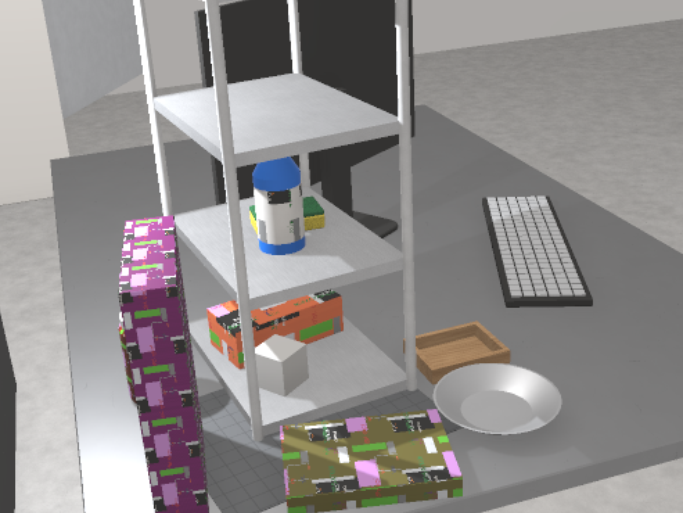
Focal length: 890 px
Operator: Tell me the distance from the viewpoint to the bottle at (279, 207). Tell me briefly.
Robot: About 1113 millimeters.
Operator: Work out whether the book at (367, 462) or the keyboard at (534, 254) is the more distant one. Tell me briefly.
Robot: the keyboard
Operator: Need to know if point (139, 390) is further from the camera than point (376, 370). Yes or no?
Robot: No
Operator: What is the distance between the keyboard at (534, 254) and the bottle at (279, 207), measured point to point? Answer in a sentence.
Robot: My estimate is 571 millimeters.
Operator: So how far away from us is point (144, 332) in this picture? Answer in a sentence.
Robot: I'd estimate 856 millimeters.
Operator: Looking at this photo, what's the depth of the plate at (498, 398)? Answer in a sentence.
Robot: The depth is 1157 millimeters.
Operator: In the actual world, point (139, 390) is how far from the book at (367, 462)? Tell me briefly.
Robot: Around 286 millimeters.
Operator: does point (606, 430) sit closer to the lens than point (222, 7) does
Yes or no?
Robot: Yes
